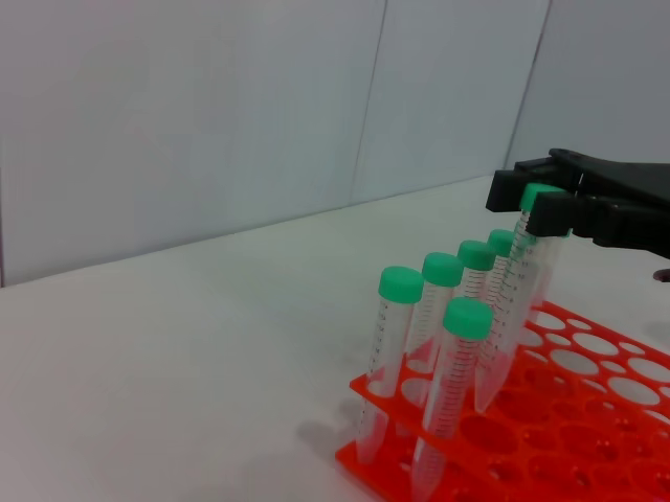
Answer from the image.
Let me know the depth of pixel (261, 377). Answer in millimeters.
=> 412 mm
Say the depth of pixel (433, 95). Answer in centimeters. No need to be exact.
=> 77 cm
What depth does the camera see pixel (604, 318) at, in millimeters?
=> 585 mm
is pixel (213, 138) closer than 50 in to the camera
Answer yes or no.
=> Yes
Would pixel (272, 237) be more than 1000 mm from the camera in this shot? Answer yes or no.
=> No
